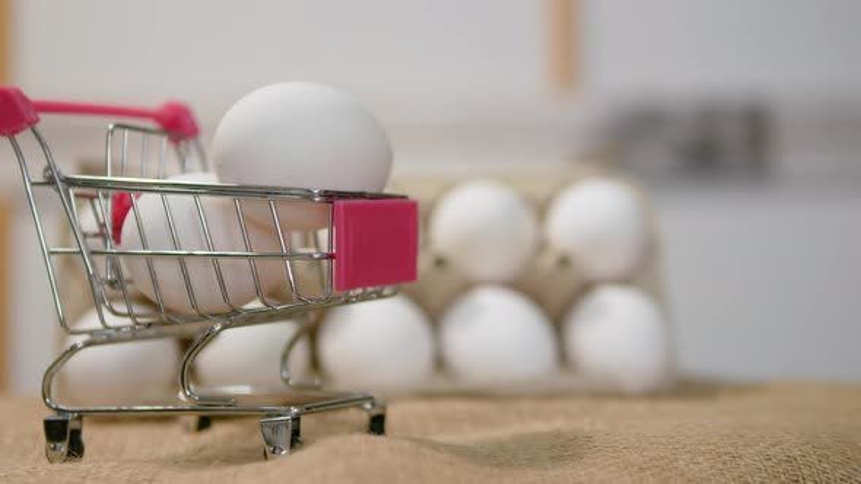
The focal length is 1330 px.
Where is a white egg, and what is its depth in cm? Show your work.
Pixel: (301, 147)
Edge pixels: (213, 142), (390, 152)
Apparent span = √((390 - 213)² + (152 - 142)²) = 177 px
True span ≈ 5.1 cm
Distance from the camera = focal length · true span / apparent span = 1330 · 5.1 / 177 = 38.3 cm
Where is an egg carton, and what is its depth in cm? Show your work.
Pixel: (530, 282)
Edge pixels: (396, 168), (615, 384)
Apparent span = √((615 - 396)² + (384 - 168)²) = 308 px
True span ≈ 13.2 cm
Distance from the camera = focal length · true span / apparent span = 1330 · 13.2 / 308 = 57.0 cm
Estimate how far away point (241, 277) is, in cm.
39.3
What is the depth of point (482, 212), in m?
0.540
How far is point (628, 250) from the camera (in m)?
0.550
